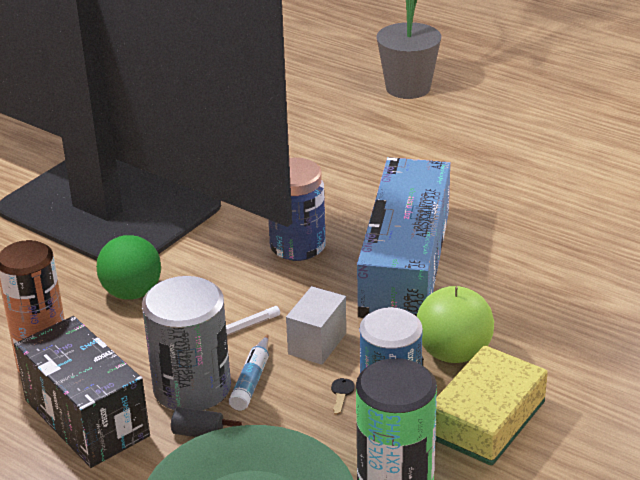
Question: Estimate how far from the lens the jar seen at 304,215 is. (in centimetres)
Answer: 138 centimeters.

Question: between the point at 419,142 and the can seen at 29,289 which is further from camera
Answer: The point at 419,142.

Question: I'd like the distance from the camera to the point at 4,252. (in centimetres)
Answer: 122 centimeters.

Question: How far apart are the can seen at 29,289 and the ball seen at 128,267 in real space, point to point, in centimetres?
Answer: 15 centimeters.

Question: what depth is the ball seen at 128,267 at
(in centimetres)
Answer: 133 centimeters.

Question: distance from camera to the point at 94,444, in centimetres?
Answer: 116 centimeters.

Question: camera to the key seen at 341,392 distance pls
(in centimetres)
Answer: 124 centimeters.

